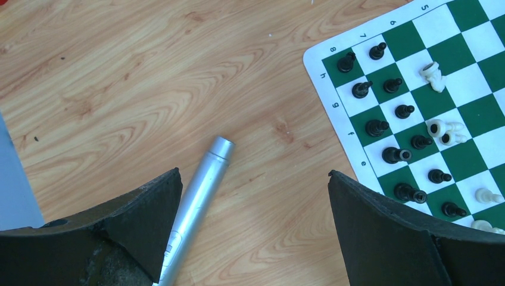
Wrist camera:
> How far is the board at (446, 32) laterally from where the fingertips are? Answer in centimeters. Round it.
right by 21 cm
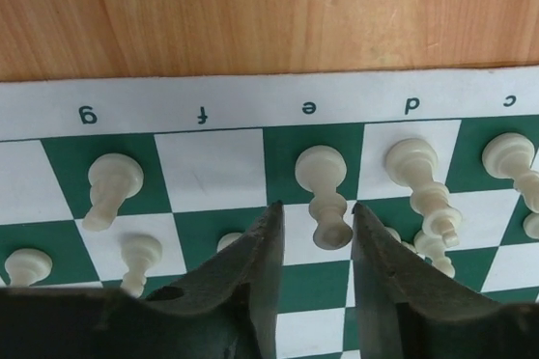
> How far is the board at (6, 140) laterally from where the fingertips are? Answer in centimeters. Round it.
left by 10 cm
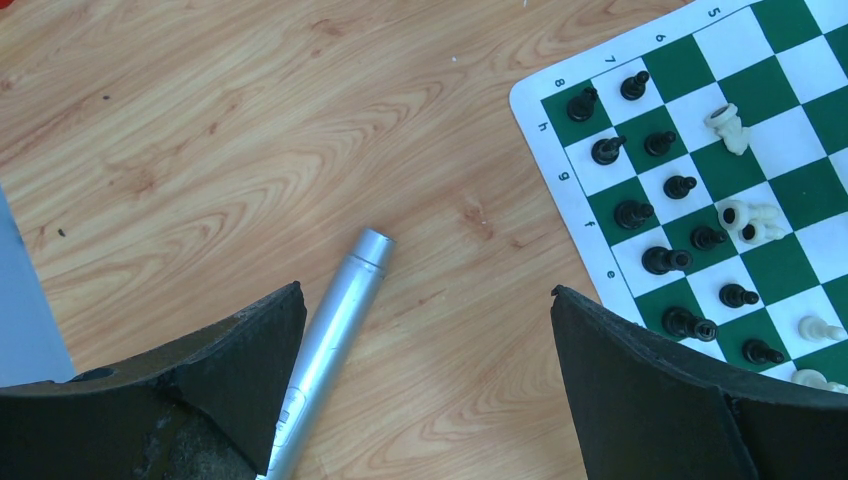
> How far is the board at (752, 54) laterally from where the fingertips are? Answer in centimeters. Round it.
right by 22 cm
